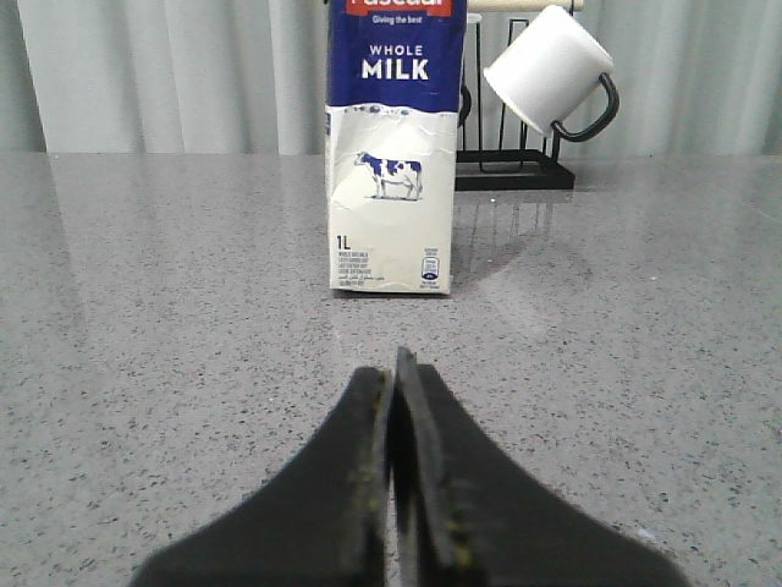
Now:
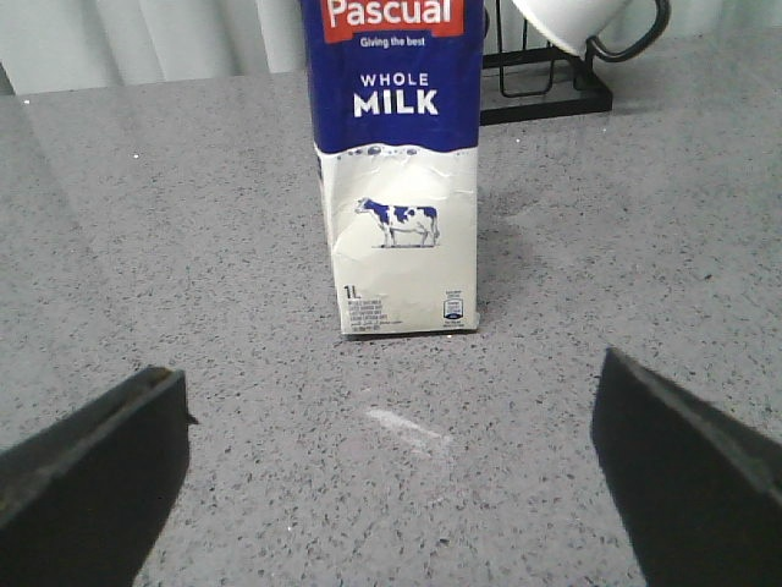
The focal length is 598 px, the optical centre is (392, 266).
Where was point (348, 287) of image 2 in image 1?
[340, 237]
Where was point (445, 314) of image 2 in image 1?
[422, 273]
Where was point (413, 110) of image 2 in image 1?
[408, 76]
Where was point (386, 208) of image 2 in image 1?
[380, 161]
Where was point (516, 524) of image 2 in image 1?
[476, 402]
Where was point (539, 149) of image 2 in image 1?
[510, 205]
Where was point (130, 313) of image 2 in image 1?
[136, 274]
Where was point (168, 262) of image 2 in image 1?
[174, 248]
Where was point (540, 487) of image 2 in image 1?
[499, 383]
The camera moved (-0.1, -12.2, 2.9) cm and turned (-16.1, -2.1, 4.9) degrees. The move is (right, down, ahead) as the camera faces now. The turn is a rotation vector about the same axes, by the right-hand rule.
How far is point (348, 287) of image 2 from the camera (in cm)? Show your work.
Same point in image 1: (340, 237)
Lens distortion: small
Without the rotation = (340, 237) rotated by (16.1, 2.1, -4.9) degrees = (350, 66)
Shift in y = 66 - 287 = -221 px
Pixels from centre = 66 - 266 = -200 px
Depth = (focal length * move down - pixels from centre * move ahead) / shift = (598 * (-12.2) - (-200) * 2.9) / (-221) = (-7295.6 - (-580)) / (-221) = -6715.6 / (-221) = 30.4 cm
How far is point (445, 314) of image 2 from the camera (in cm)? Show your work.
Same point in image 1: (422, 273)
Lens distortion: small
Without the rotation = (422, 273) rotated by (16.1, 2.1, -4.9) degrees = (439, 97)
Shift in y = 97 - 314 = -217 px
Pixels from centre = 97 - 266 = -169 px
Depth = (focal length * move down - pixels from centre * move ahead) / shift = (598 * (-12.2) - (-169) * 2.9) / (-217) = (-7295.6 - (-490.1)) / (-217) = -6805.5 / (-217) = 31.4 cm
